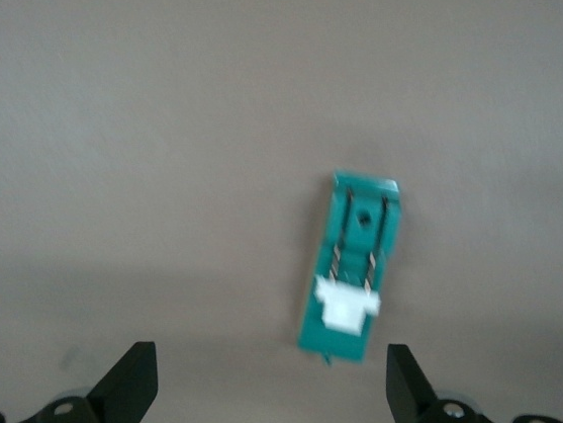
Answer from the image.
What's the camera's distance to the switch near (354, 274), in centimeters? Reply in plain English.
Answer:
The distance from the camera to the switch near (354, 274) is 24.0 centimeters.
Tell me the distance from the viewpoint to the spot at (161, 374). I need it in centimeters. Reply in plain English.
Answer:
The spot at (161, 374) has a depth from the camera of 28.2 centimeters.
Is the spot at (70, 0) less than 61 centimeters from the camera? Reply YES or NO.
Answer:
YES.
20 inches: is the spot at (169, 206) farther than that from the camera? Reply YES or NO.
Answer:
NO.
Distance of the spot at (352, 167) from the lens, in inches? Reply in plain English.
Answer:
The spot at (352, 167) is at a depth of 11.0 inches.
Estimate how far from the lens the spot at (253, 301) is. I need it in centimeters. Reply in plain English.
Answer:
The z-distance from the camera to the spot at (253, 301) is 28.0 centimeters.
